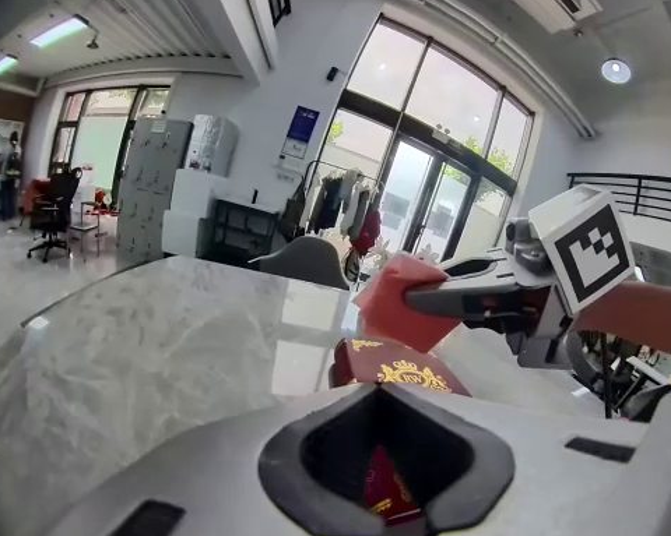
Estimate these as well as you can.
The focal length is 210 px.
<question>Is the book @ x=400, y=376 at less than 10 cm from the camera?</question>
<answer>nope</answer>
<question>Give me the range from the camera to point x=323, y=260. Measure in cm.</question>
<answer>116.5 cm</answer>
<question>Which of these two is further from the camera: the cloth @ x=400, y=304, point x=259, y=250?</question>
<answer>point x=259, y=250</answer>
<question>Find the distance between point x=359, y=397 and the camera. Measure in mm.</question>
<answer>85 mm</answer>
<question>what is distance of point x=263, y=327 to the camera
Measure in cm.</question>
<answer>34.7 cm</answer>
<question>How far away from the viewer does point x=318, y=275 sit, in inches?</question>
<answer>44.5 in</answer>
